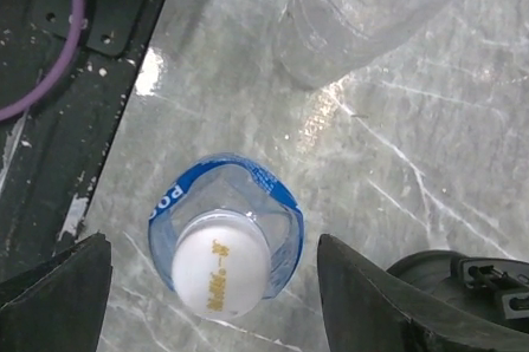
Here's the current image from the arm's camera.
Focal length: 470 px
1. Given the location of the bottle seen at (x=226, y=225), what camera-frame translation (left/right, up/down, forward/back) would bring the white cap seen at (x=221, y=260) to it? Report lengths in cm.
Right by 0.1 cm, then up by 1.0 cm, then forward by 0.0 cm.
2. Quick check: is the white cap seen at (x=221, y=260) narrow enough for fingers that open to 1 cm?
No.
